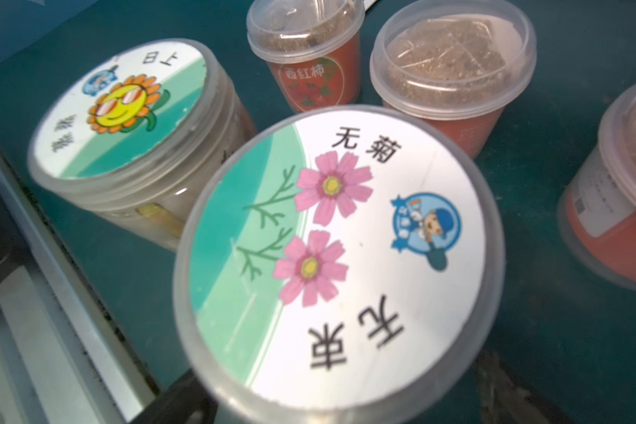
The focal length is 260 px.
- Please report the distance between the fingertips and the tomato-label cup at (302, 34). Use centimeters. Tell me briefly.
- 18 cm in a straight line.
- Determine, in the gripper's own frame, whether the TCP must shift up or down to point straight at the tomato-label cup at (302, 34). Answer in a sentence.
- The gripper should go up.
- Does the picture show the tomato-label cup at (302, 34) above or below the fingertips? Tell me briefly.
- The tomato-label cup at (302, 34) appears above the fingertips in the picture.
